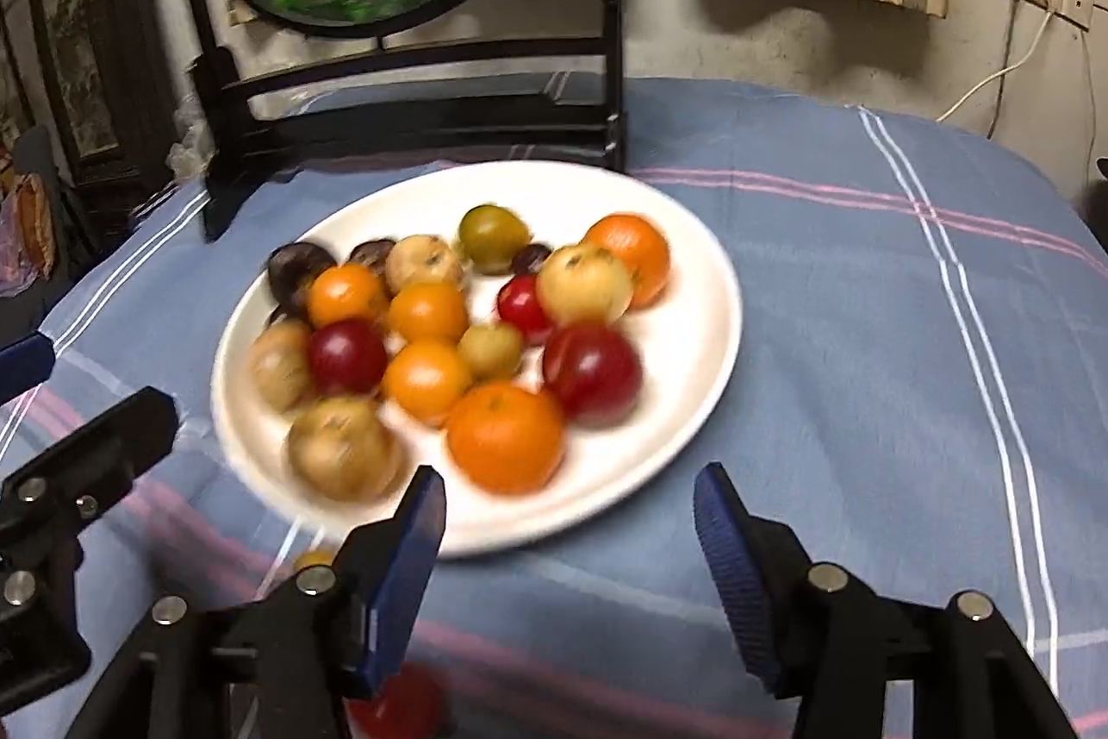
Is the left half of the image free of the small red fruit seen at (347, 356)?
no
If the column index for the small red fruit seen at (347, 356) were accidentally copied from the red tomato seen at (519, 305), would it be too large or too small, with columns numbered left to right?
too large
